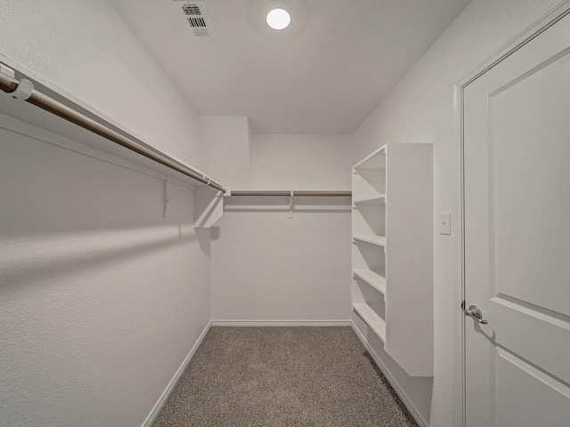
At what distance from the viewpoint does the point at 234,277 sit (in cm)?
276

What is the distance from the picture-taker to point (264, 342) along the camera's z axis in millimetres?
2350

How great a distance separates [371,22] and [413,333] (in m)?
1.78

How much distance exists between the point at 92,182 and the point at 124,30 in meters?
0.87

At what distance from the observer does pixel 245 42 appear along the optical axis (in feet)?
4.40

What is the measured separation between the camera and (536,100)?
2.70ft

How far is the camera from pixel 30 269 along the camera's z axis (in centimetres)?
74

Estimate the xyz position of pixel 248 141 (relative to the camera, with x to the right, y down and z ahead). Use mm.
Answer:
(-407, -789, 2471)

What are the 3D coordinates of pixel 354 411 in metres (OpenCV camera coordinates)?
(0.47, 1.36, 1.54)

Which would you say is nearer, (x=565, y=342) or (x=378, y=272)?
(x=565, y=342)

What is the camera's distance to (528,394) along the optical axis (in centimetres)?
84

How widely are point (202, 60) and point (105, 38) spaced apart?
560 millimetres

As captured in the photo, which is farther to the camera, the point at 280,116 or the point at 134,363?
the point at 280,116

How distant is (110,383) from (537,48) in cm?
226

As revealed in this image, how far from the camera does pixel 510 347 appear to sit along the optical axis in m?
0.91

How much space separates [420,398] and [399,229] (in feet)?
3.59

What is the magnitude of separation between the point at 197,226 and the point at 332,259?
1.64 meters

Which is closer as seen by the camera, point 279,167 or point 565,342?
point 565,342

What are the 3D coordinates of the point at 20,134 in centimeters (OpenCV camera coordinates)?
(-84, -25, 71)

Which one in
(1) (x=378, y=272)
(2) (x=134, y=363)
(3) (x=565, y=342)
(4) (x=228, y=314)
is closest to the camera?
(3) (x=565, y=342)

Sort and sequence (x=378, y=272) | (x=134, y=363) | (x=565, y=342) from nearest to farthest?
(x=565, y=342)
(x=134, y=363)
(x=378, y=272)

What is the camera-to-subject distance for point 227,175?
103 inches

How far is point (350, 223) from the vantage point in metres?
2.83
